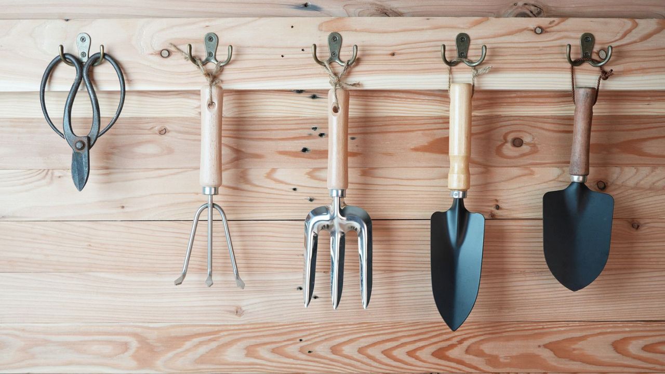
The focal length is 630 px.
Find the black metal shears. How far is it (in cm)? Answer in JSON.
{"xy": [95, 128], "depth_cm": 80.0}
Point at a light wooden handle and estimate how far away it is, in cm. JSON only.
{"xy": [460, 136], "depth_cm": 78.3}
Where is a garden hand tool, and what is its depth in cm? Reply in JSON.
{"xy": [458, 223], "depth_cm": 81.7}
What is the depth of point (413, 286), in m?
0.858
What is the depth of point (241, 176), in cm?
84.5
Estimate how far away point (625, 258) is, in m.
0.853
